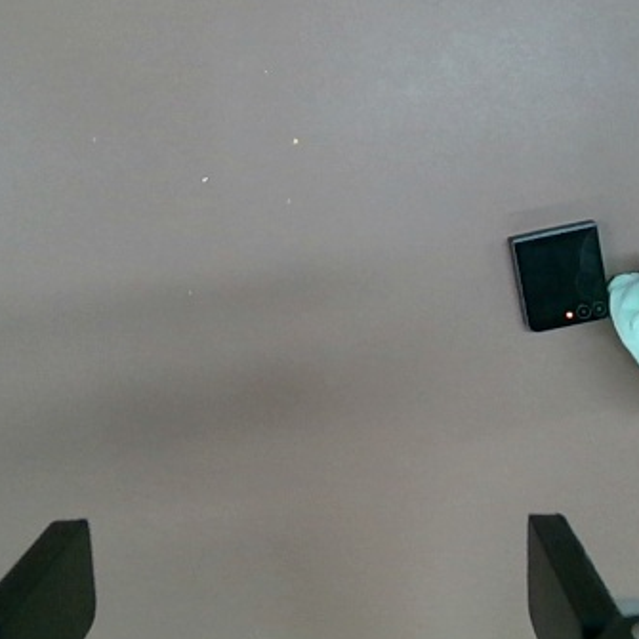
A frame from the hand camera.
Is the width of the phone greater than 6 centimeters? Answer in JSON.
=> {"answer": true}
Centring the phone horizontally in the frame: does it need to travel right or left? Answer in JSON.
=> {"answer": "left"}
